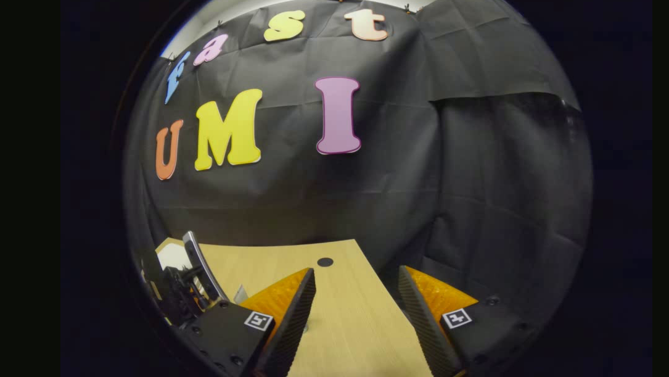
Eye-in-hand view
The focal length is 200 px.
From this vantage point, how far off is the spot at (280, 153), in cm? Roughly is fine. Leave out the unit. 75
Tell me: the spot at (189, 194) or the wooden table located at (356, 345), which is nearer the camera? wooden table located at (356, 345)
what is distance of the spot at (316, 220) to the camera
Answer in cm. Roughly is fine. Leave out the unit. 81
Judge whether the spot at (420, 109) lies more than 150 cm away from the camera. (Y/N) N
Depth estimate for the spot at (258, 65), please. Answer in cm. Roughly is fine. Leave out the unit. 68
